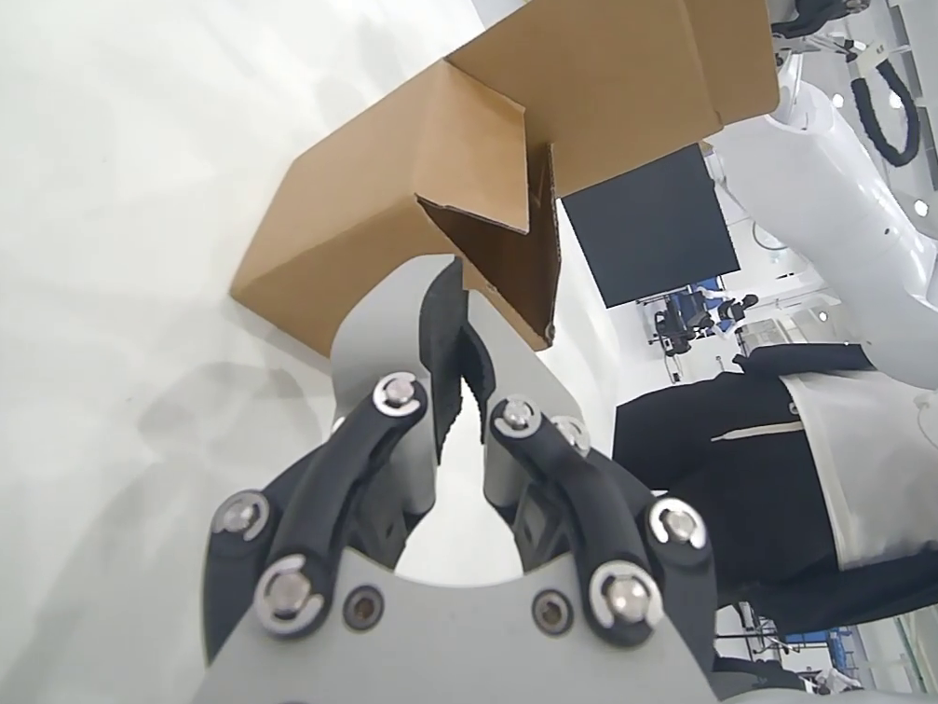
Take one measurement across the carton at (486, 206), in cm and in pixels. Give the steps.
Actual span ≈ 19.7 cm
Endpoints: (293, 336), (767, 19)
Apparent span = √((767 - 293)² + (336 - 19)²) = 570 px
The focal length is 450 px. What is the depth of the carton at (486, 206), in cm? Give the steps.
Distance from the camera = focal length × actual span / apparent span = 450 × 19.7 / 570 = 15.6 cm
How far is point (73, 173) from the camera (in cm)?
12.2
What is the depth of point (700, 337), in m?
6.19
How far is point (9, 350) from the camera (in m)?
0.10
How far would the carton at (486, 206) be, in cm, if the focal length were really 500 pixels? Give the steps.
Distance from the camera = focal length × actual span / apparent span = 500 × 19.7 / 570 = 17.3 cm
